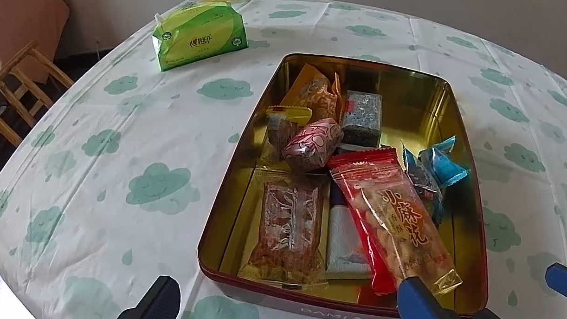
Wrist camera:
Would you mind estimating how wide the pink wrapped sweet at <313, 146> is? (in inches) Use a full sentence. The physical width of the pink wrapped sweet at <313, 146> comes out to 1.2 inches.
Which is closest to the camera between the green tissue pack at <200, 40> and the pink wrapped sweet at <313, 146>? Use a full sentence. The green tissue pack at <200, 40> and the pink wrapped sweet at <313, 146> differ in depth, and the closer of them is the pink wrapped sweet.
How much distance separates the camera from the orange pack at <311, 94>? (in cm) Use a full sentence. Looking through the camera, the orange pack at <311, 94> is about 26.5 centimeters away.
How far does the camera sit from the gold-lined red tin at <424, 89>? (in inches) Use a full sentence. From where the picture was taken, the gold-lined red tin at <424, 89> is about 10.4 inches away.
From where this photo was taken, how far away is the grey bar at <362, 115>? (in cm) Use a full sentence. The distance from the camera to the grey bar at <362, 115> is 24.5 centimeters.
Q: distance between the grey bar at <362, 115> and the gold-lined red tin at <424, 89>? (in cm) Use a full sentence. The distance separating the grey bar at <362, 115> and the gold-lined red tin at <424, 89> is roughly 9.1 centimeters.
